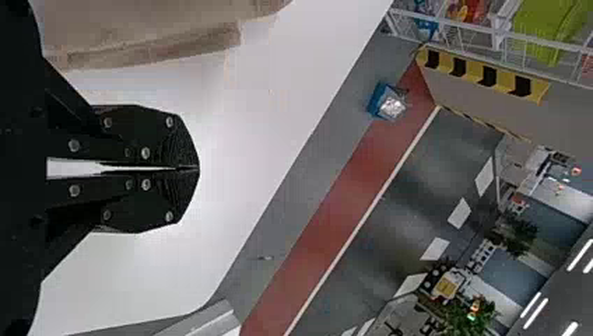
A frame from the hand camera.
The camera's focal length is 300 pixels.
Prompt: Is point (546, 198) further away from the camera than point (430, 297)? (yes/no)
Response: yes

Prompt: What depth does the camera see point (418, 177) at (cm)?
Response: about 345 cm

Prompt: How do point (575, 307) and point (2, 172) compare, which is closer to the camera?
Response: point (2, 172)

Prompt: depth of point (311, 268)
Use cm.
Response: about 267 cm

Prompt: I'm wondering how far point (430, 297) is from point (575, 307). Use cm.
Response: about 303 cm

Prompt: Does point (319, 247) sit beyond the 100 cm mark from the camera? (yes/no)
Response: yes

Prompt: Next, the distance between point (311, 268) and point (418, 177). Use cm.
Response: about 167 cm

